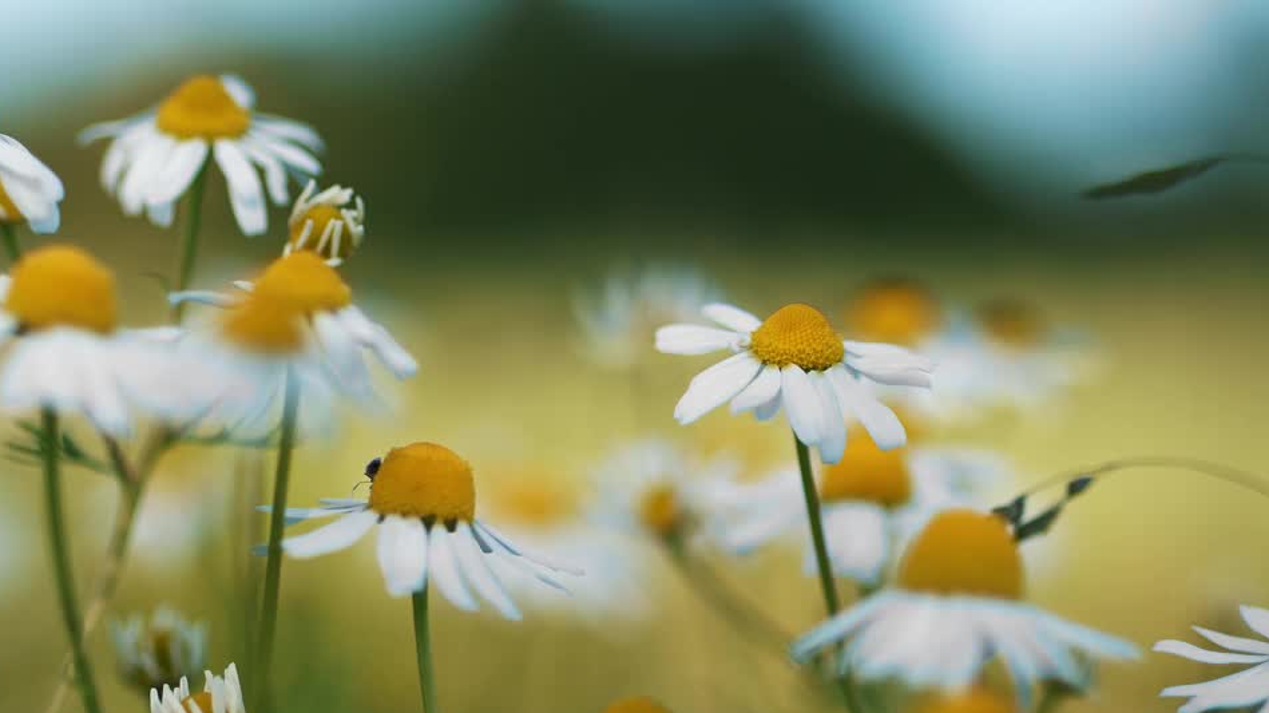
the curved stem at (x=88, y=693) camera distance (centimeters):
17.5
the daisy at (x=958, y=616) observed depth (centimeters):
15.9
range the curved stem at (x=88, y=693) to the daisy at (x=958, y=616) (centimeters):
6.6
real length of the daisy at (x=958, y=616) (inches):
0.9
